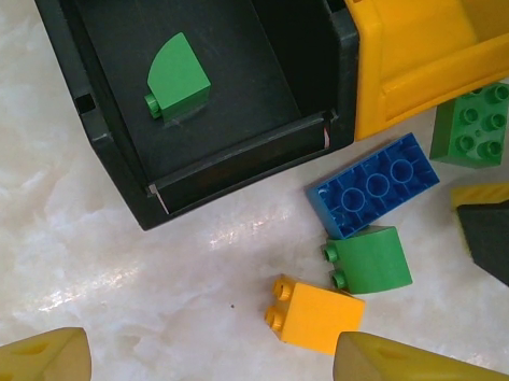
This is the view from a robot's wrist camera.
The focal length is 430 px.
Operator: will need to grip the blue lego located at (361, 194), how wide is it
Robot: About 0.031 m.
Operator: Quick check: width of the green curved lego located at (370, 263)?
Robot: About 0.040 m.
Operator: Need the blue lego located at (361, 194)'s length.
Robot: About 0.067 m.
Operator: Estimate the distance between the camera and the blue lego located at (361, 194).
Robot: About 0.231 m.
